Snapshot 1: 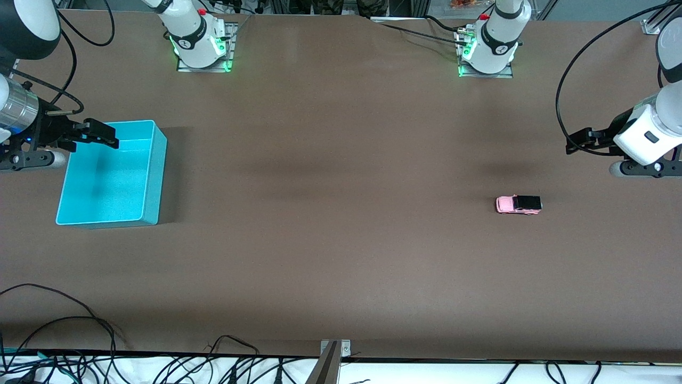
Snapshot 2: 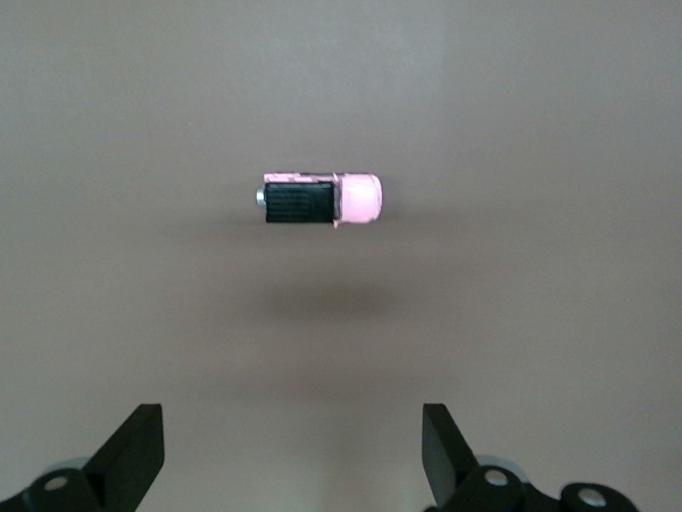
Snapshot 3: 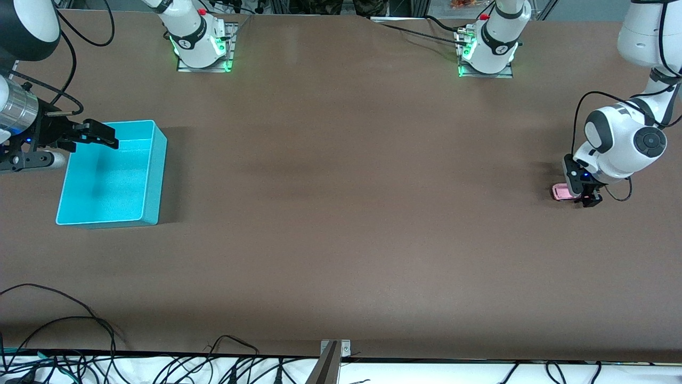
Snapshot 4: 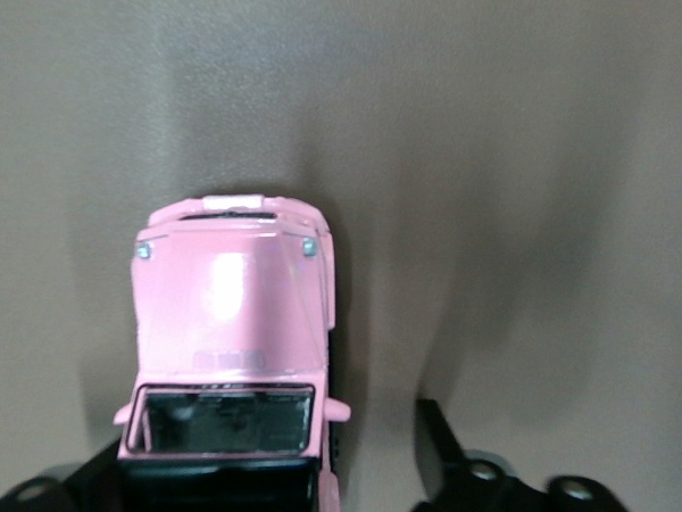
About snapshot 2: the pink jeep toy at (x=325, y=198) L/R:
right
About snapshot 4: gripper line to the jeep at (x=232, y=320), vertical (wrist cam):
up by 0.048 m
